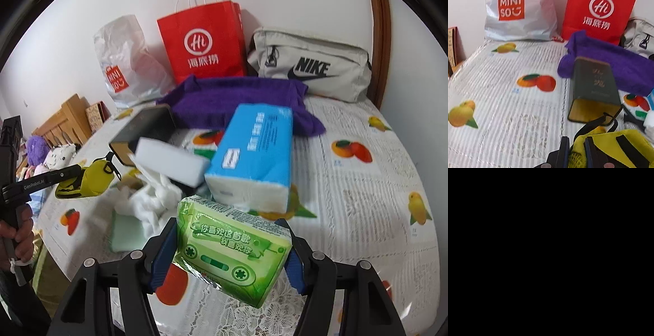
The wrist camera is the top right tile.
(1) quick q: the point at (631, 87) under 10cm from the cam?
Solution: No
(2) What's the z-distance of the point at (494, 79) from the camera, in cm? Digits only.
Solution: 28.4
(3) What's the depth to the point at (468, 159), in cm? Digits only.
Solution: 15.1
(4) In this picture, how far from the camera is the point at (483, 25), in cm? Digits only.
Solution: 54.8
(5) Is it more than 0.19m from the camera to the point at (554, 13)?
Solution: Yes
